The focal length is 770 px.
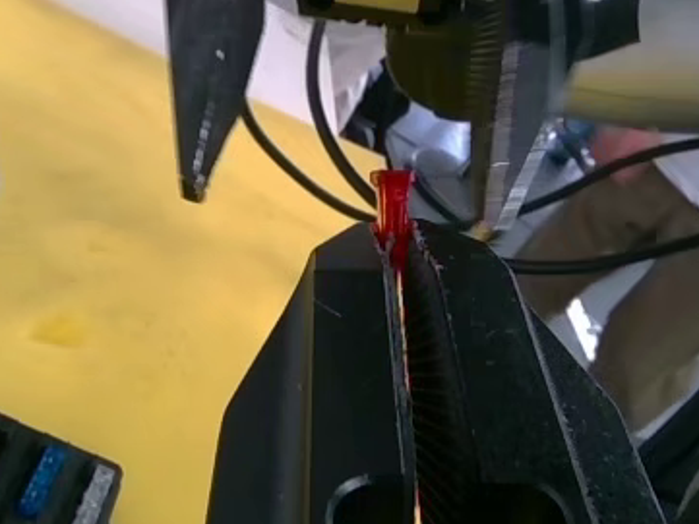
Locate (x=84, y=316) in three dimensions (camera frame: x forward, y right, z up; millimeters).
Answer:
(274, -96, -19)

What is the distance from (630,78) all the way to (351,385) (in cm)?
28.2

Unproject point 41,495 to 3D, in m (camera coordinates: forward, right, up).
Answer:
(0.188, -0.075, -0.057)

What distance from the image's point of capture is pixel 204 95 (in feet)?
0.398

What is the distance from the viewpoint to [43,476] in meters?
0.191

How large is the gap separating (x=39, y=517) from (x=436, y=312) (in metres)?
0.149

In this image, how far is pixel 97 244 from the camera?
0.997 ft

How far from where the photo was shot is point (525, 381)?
2.65 inches

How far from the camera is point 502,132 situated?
0.409ft

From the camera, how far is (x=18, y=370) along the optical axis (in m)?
0.243

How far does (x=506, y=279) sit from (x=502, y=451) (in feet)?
0.070

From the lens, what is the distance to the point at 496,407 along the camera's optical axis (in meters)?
0.065

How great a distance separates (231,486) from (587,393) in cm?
3.1

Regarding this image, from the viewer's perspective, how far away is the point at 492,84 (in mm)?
130

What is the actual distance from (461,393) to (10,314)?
227 mm

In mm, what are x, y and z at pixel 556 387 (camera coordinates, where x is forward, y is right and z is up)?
(68, 18, -11)

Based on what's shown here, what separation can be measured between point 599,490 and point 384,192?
0.044 m

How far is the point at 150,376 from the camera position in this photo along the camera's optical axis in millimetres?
273
